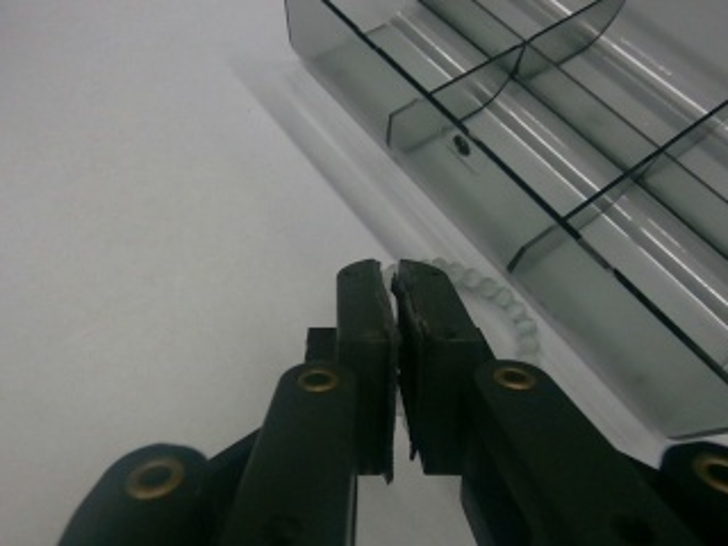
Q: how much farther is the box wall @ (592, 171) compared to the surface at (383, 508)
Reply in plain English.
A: Around 0.047m, I think.
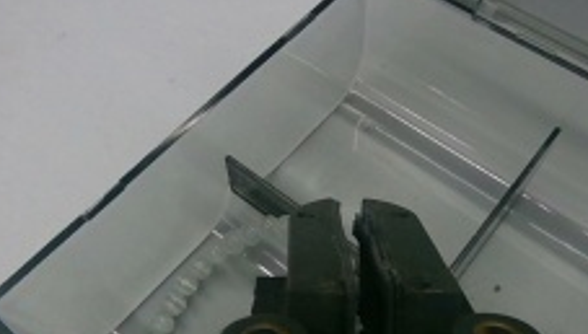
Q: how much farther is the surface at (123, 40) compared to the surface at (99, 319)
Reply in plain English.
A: Around 0.068m, I think.
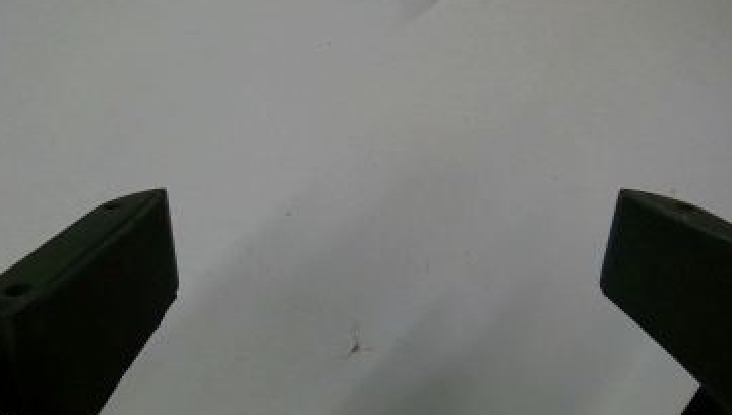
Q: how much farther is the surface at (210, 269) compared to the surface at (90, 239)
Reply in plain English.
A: Around 0.101m, I think.
